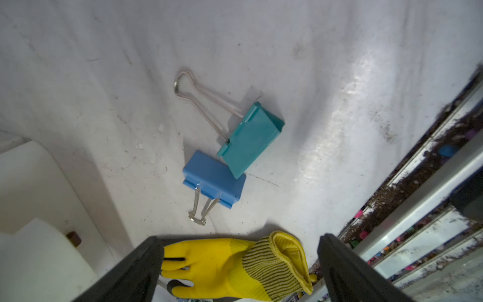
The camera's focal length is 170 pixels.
Query: What move in the plane at right angles to the fingers makes the tool tip face the teal binder clip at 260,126 head-on?
Result: Right 0.014 m, up 0.049 m.
Query: What move in the plane at right angles to the fingers makes the tool tip face the glove at 235,267 head-on?
Result: Left 0.004 m, down 0.116 m.
Query: How much reach is still needed along the approach axis to get level with the glove at 235,267?
Result: 0.055 m.
Query: How far does the arm still need to advance before the fingertips are even with the teal binder clip?
Result: 0.044 m.
